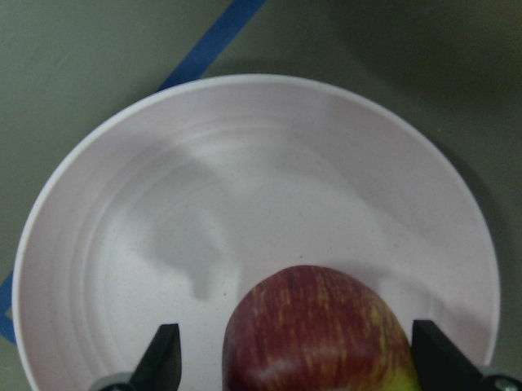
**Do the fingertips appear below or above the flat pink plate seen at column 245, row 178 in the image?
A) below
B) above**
A

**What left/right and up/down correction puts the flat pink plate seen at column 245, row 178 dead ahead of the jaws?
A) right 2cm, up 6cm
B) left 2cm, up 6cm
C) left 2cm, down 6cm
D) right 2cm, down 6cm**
B

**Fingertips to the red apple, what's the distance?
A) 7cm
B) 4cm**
B

